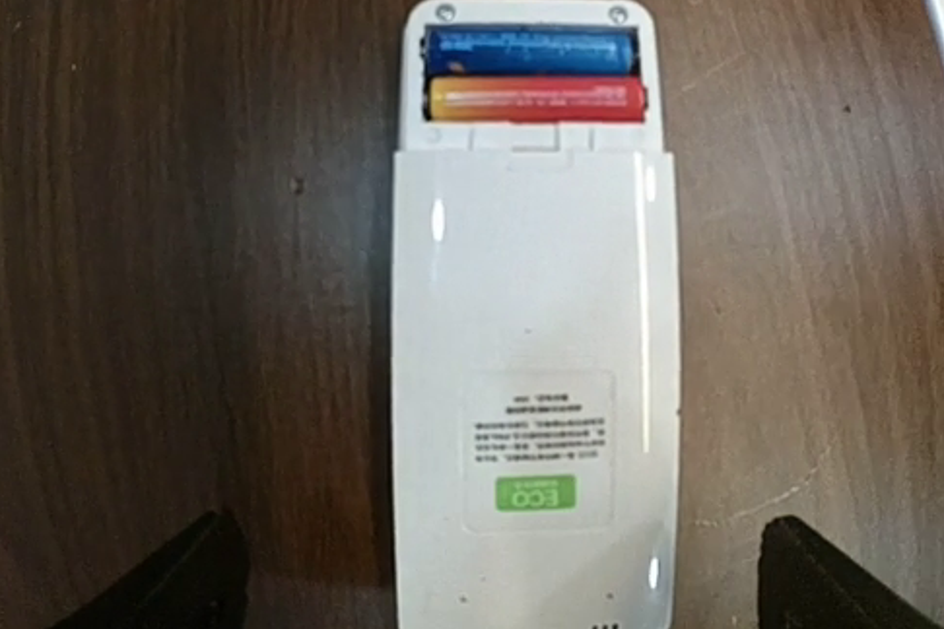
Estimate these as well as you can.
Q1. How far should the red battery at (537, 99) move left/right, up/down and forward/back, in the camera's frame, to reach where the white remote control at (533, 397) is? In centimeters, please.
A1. 0.1cm to the left, then 5.6cm down, then 1.0cm back

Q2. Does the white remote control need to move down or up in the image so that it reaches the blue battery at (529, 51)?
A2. up

